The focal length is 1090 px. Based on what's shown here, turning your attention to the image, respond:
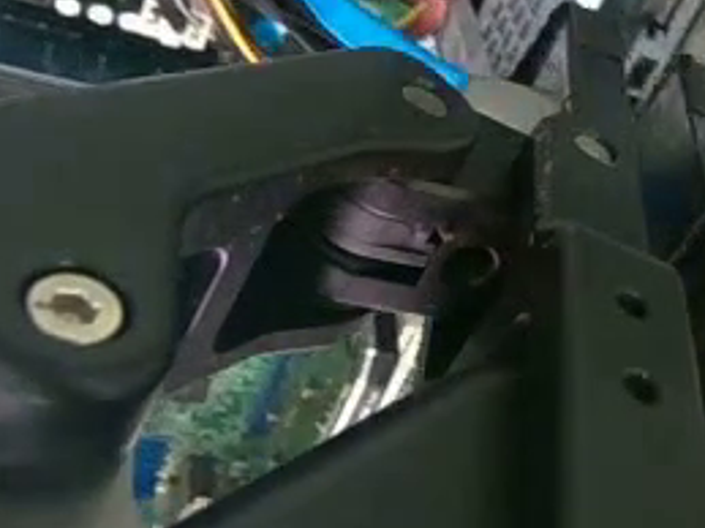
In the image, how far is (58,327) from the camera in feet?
0.235

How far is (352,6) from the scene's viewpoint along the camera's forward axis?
18.0cm

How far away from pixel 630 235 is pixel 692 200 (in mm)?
27

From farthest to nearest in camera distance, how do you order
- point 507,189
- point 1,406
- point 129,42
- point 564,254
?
1. point 129,42
2. point 507,189
3. point 564,254
4. point 1,406

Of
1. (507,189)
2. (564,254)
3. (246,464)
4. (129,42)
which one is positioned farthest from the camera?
(246,464)

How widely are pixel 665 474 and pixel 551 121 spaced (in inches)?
2.25

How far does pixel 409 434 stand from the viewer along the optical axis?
0.079 m

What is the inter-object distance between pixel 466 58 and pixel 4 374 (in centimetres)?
21.2

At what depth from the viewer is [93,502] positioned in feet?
0.244

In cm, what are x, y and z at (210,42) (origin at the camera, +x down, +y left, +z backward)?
(-6.8, 4.2, -33.8)

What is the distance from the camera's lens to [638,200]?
11.2 cm

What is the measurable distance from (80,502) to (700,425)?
4.3 cm

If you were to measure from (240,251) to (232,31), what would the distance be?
0.205 m

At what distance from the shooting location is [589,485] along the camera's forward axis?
0.070 meters

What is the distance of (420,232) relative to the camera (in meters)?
0.113

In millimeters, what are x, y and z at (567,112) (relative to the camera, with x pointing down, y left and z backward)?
(-18, -25, -125)

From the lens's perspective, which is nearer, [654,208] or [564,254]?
[564,254]

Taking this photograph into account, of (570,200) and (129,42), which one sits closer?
(570,200)

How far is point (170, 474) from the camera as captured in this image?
1.569 ft

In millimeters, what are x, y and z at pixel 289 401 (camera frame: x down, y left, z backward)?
(51, 22, -424)

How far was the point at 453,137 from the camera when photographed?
0.359 feet

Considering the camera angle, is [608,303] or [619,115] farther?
[619,115]

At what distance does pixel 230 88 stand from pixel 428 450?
39mm
